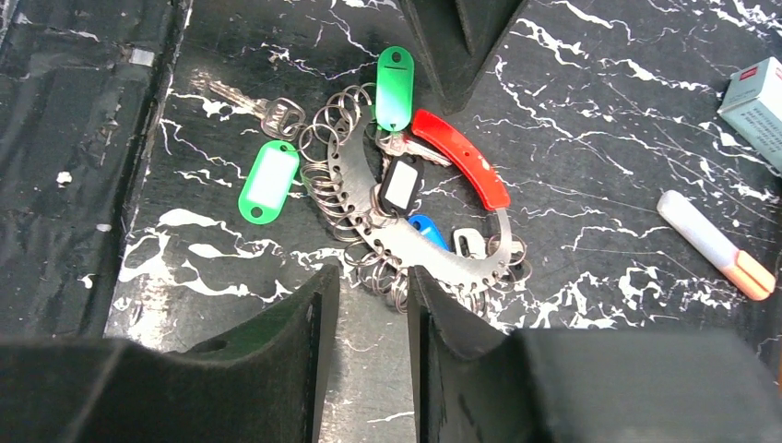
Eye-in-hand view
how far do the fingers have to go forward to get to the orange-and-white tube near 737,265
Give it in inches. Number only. 3.5
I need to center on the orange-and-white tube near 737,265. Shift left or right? right
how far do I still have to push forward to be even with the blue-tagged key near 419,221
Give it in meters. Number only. 0.072
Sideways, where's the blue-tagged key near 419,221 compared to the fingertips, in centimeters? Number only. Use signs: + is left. -2.5
